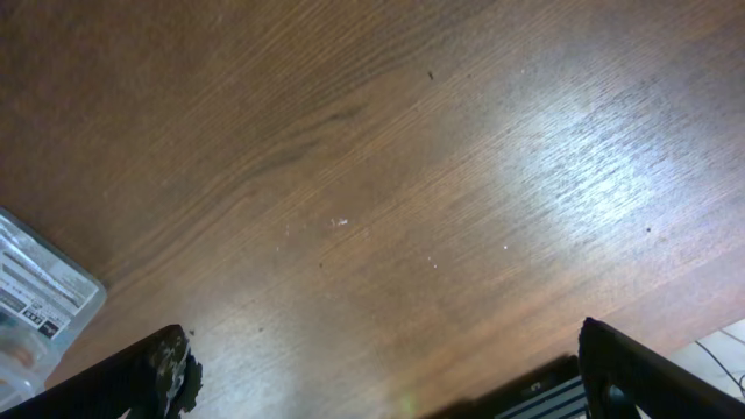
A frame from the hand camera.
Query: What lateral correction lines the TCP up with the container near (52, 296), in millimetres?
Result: left by 227
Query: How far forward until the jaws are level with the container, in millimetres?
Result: 144
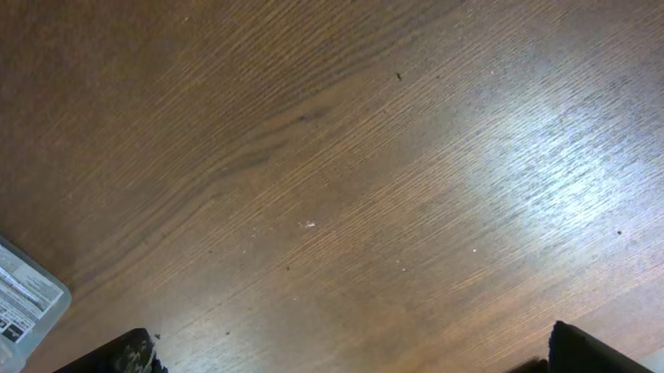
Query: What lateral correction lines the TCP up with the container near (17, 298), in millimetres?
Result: left by 228
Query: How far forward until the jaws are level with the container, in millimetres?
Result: 145
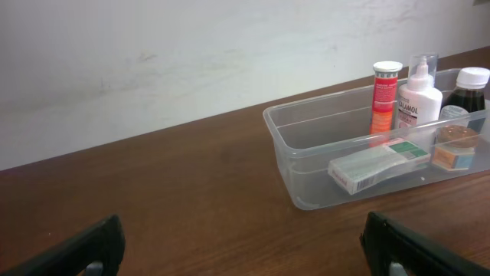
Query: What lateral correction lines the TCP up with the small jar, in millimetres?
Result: right by 256
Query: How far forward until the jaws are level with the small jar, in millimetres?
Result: 195
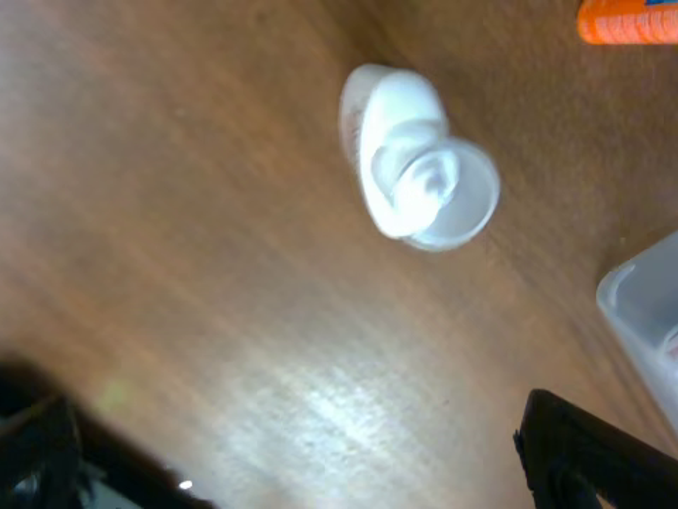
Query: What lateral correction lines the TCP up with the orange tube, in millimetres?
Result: right by 144
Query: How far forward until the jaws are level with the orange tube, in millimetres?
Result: 162
